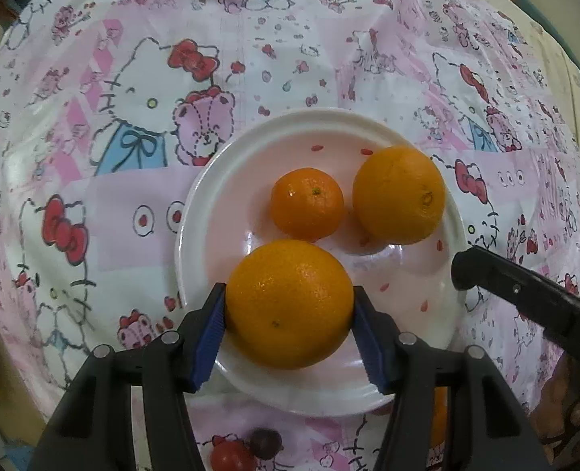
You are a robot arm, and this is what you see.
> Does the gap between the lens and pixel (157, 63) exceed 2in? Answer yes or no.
Yes.
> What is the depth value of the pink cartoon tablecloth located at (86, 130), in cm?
11.9cm.
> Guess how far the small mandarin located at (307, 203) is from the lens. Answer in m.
0.129m.
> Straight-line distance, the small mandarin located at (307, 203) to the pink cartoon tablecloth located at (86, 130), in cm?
16.4cm.
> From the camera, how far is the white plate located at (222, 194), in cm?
13.8cm.
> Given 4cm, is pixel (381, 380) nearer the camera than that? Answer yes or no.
No.
